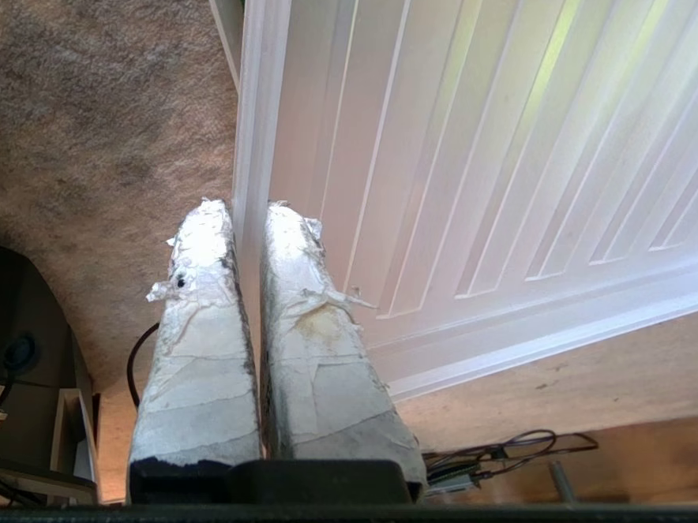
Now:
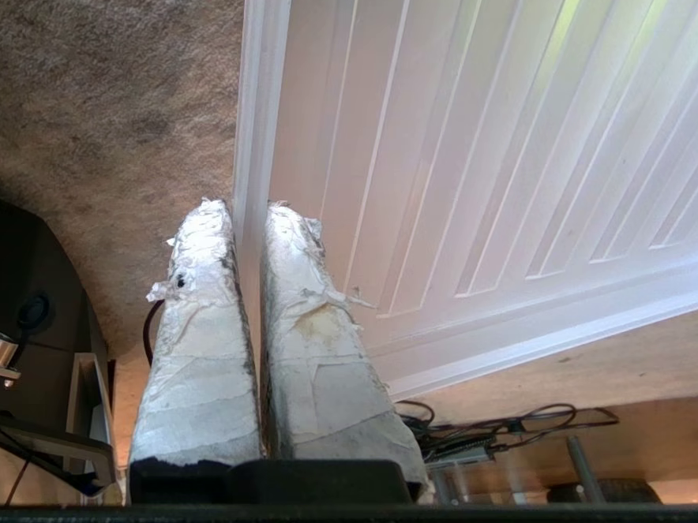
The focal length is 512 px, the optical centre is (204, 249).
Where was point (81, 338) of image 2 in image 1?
[66, 374]
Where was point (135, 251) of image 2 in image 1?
[119, 287]
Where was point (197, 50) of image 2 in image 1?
[177, 101]
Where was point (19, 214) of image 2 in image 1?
[5, 254]
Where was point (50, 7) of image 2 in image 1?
[37, 62]
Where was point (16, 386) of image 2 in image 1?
[2, 427]
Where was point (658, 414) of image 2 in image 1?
[635, 438]
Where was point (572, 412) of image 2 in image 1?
[552, 437]
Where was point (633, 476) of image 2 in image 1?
[618, 499]
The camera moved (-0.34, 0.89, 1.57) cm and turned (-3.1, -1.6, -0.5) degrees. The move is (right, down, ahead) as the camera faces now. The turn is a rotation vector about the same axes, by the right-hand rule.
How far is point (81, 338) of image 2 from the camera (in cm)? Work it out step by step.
In image 1: (66, 374)
Lens distortion: small
Corrected for the turn = (66, 374) rotated by (3.1, 1.6, 0.5) degrees = (82, 343)
Disparity in y = 343 − 338 = 5 px, too small to triangulate
Depth ≈ 51.2 cm
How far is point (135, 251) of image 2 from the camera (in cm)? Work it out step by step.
In image 1: (119, 287)
Lens distortion: small
Corrected for the turn = (119, 287) rotated by (3.1, 1.6, 0.5) degrees = (134, 258)
Disparity in y = 258 − 251 = 7 px, too small to triangulate
Depth ≈ 54.0 cm
